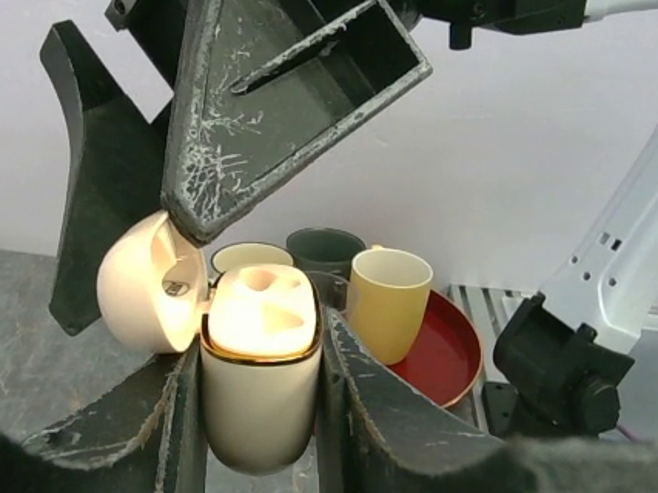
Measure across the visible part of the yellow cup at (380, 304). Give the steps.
Real size ≈ 7.8 cm
Opposite edges: (346, 300), (424, 311)
Size in the image = √((424 - 346)² + (311 - 300)²) = 79 px
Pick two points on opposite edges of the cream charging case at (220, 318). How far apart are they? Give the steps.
Real size ≈ 5.0 cm
Opposite edges: (140, 223), (312, 426)
Size in the image = √((312 - 140)² + (426 - 223)²) = 266 px
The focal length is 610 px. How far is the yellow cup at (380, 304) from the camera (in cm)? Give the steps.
Depth = focal length × real size / size in the image = 610 × 7.8 / 79 = 60.2 cm
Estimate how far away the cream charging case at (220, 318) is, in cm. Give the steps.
Depth = focal length × real size / size in the image = 610 × 5.0 / 266 = 11.5 cm
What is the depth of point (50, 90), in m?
0.766
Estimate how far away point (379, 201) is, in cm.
76.0
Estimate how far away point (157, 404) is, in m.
0.089
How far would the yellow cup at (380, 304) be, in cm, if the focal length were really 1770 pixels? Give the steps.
Depth = focal length × real size / size in the image = 1770 × 7.8 / 79 = 174.8 cm
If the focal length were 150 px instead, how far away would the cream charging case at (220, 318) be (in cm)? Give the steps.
Depth = focal length × real size / size in the image = 150 × 5.0 / 266 = 2.8 cm
